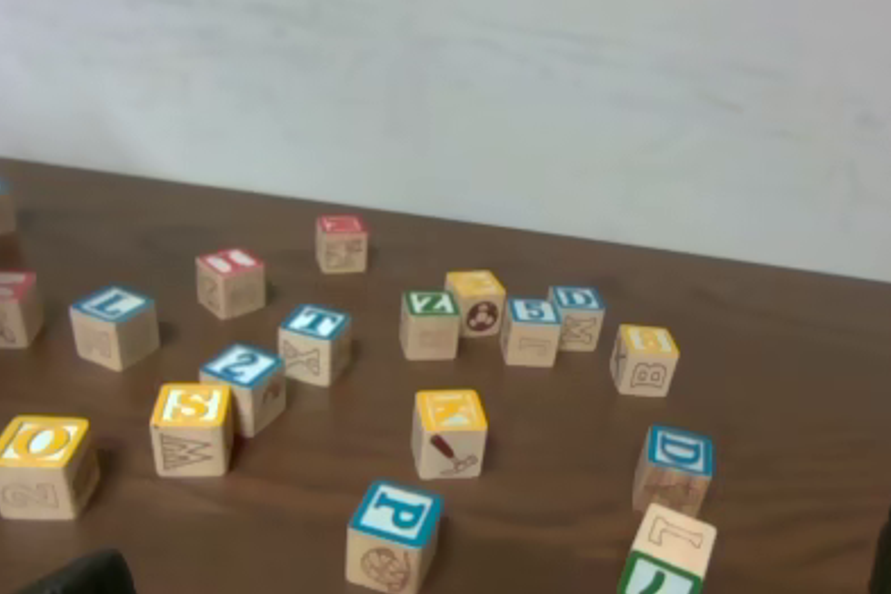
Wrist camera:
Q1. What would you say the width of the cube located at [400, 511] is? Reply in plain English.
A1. The width of the cube located at [400, 511] is 3 cm.

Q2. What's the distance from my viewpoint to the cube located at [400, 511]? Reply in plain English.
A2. In this image, the depth of the cube located at [400, 511] is roughly 29 cm.

